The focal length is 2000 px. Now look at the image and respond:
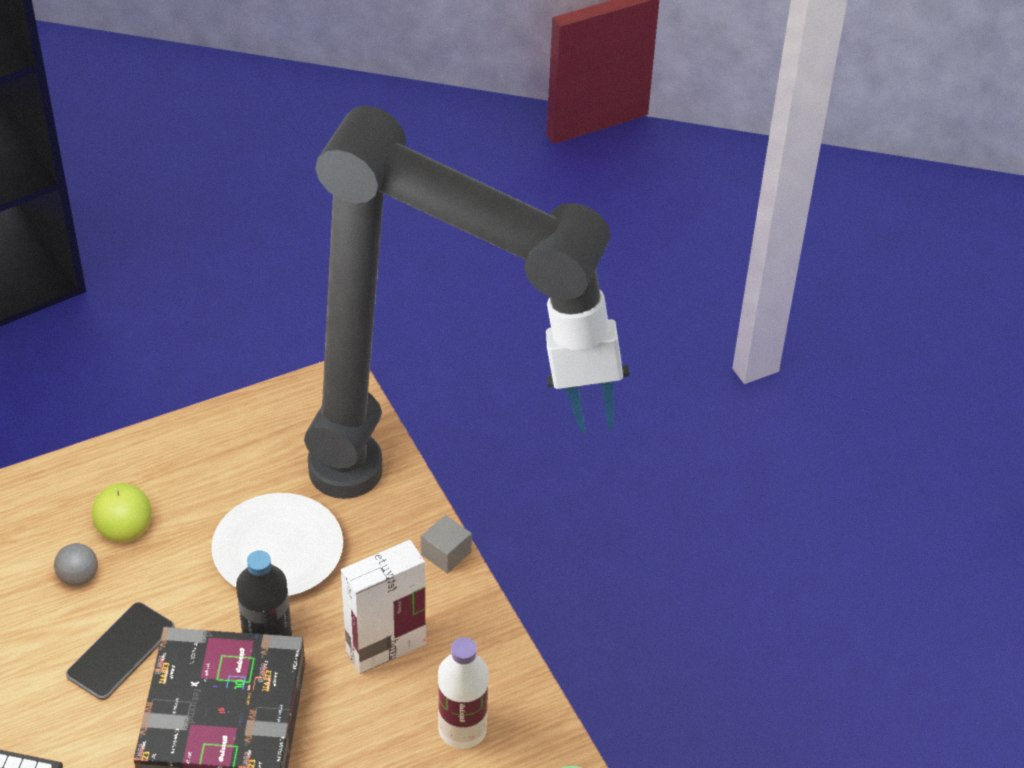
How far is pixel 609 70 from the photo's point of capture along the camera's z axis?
4358 mm

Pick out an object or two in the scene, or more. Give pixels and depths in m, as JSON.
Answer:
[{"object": "plate", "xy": [283, 534], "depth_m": 2.688}, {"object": "block", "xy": [446, 544], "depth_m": 2.636}]

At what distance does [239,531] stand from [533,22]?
2019mm

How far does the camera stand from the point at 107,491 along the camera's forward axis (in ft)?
8.68

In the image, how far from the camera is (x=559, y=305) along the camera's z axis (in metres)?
2.36

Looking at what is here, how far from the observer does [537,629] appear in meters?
3.57

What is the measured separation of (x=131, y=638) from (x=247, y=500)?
0.840ft

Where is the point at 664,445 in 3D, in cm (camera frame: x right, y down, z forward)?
(29.4, 11.9, 386.4)

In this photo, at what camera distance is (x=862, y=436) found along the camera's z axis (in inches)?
153.26

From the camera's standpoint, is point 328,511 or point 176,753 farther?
point 328,511

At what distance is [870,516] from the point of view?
3760mm

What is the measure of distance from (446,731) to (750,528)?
4.545 ft

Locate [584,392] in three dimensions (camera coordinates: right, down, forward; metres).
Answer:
(0.143, 0.017, 3.951)

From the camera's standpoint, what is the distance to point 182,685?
245.6 cm

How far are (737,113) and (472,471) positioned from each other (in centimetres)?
116.0

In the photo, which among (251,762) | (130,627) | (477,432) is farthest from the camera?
(477,432)

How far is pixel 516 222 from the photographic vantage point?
230.8 centimetres

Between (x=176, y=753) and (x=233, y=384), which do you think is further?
(x=233, y=384)
